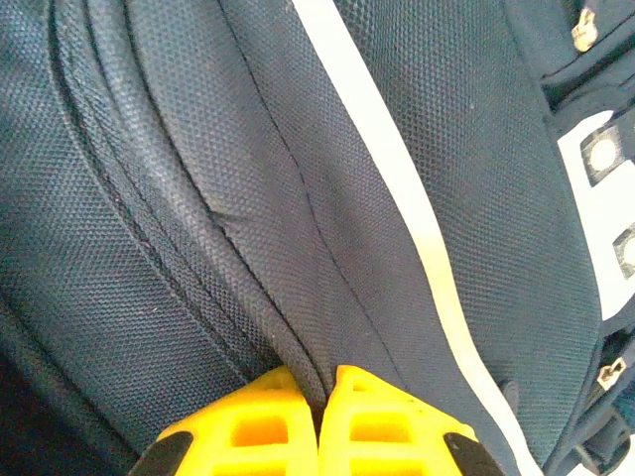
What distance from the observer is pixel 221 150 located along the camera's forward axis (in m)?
0.070

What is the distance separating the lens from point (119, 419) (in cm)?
9.4

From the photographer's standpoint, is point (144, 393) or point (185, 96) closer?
point (185, 96)

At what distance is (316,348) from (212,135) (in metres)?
0.045

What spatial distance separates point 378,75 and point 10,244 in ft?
0.314

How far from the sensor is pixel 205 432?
6.3 centimetres

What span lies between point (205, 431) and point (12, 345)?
57mm

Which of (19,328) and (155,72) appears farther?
(19,328)

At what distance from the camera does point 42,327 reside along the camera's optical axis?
0.291 ft

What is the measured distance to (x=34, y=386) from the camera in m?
0.090

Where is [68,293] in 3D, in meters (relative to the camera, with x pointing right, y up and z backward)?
(-0.056, -0.011, -0.087)

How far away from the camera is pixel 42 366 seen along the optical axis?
9.0cm

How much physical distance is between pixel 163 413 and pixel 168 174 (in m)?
0.062

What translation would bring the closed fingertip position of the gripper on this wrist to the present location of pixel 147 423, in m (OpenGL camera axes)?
(-0.042, -0.009, -0.001)

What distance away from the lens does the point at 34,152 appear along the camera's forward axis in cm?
8.2

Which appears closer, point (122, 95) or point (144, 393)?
point (122, 95)

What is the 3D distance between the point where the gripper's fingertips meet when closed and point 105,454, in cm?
5.6

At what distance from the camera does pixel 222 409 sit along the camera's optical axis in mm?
70

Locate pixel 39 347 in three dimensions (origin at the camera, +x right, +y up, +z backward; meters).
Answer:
(-0.065, -0.024, -0.089)

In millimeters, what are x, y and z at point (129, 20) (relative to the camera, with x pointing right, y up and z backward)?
(-31, 37, -64)

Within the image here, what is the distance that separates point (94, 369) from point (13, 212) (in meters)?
0.039

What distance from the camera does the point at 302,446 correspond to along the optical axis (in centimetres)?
5.9
